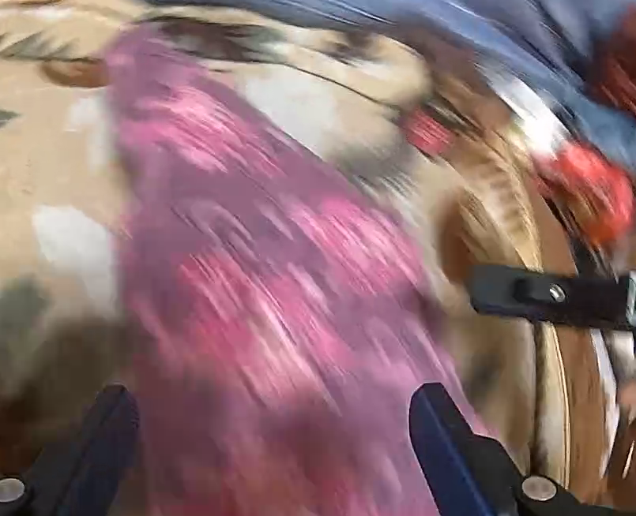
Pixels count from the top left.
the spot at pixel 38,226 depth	8 inches.
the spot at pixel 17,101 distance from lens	9 inches.
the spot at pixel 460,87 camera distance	18 inches.
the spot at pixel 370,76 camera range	18 inches.
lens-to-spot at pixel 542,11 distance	22 inches.
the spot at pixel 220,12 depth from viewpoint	15 inches.
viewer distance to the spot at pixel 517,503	3 inches.
